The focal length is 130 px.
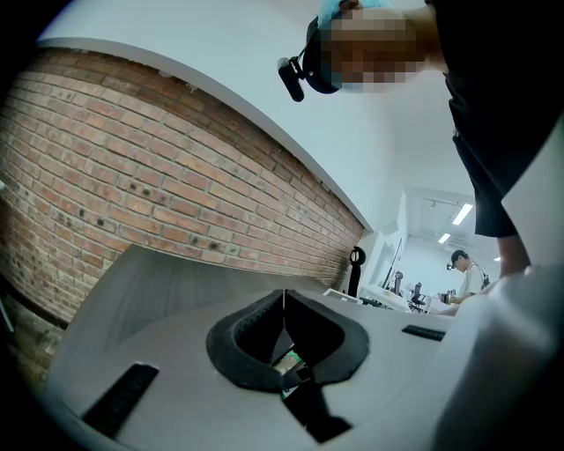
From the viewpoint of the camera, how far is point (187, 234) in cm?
49.0

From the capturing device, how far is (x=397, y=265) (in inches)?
96.45

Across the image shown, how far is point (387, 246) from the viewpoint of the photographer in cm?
211.3

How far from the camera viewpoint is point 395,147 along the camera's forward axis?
1.558 meters

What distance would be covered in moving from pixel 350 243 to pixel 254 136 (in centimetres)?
136.0

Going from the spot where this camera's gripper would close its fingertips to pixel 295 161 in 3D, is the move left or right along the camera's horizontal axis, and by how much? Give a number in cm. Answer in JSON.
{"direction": "right", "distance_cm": 6.1}

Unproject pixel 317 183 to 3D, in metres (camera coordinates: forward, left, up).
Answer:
(0.875, -0.232, 0.283)

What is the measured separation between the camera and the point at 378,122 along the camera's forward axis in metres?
1.062

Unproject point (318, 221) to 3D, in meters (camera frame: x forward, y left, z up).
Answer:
(0.964, -0.257, 0.024)

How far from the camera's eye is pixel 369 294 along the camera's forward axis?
4.338ft

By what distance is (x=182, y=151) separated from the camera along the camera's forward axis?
0.409 metres

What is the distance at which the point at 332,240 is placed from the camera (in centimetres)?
113.7

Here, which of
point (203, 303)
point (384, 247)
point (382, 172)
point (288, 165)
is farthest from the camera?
point (384, 247)

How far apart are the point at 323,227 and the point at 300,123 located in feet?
2.408

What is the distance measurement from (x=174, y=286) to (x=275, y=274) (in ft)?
1.921

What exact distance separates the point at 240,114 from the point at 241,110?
71 millimetres

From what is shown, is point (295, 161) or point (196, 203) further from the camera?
point (295, 161)

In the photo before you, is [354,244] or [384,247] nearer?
[354,244]

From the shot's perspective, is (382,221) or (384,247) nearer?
(382,221)

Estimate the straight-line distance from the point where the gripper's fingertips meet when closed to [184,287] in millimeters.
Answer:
418

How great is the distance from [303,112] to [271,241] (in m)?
0.699

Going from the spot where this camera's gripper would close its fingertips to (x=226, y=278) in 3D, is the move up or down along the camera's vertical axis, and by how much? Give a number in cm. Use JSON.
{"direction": "down", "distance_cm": 17.7}

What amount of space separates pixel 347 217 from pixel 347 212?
0.150 feet

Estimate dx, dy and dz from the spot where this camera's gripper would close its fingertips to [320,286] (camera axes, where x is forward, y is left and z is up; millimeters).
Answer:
(806, -262, -406)

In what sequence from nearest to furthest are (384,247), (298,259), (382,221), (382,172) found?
1. (298,259)
2. (382,172)
3. (382,221)
4. (384,247)

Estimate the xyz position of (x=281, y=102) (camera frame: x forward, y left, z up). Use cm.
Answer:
(45.1, 1.0, 52.4)

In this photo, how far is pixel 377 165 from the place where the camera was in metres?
1.142
